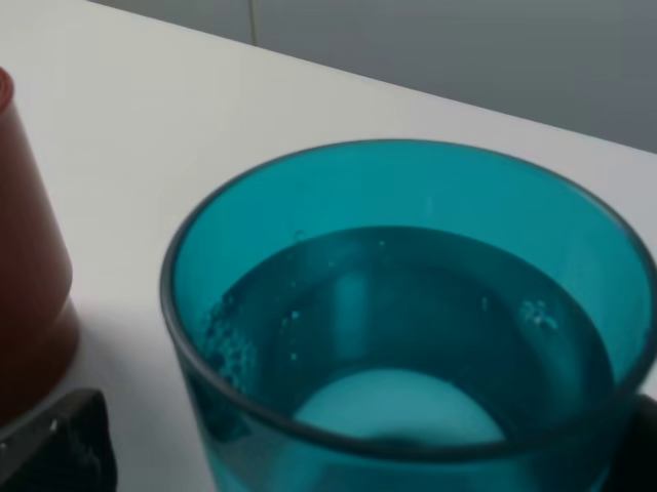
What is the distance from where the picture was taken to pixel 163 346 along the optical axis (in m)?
0.208
